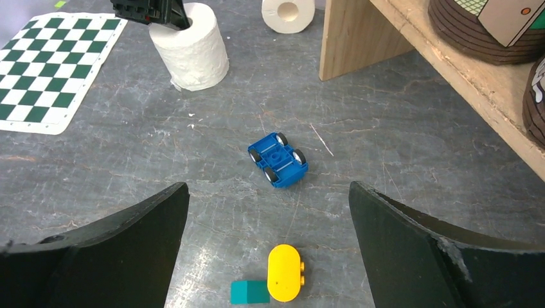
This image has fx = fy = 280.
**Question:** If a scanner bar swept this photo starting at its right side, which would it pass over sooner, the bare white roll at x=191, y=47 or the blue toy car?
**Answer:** the blue toy car

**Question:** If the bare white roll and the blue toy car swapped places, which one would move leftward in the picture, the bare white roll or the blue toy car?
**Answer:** the blue toy car

